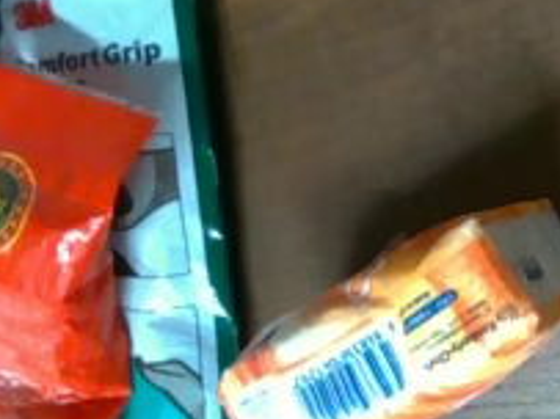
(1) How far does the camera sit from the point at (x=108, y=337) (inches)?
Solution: 9.7 in
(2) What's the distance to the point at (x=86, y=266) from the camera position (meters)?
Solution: 0.226 m
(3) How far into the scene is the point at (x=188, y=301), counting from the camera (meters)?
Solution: 0.245 m
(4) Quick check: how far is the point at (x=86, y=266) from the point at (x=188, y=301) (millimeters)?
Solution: 31 mm
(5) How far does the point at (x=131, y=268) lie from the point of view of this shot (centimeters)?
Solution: 24.9 cm
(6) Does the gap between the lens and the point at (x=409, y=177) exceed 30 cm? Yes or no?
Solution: No
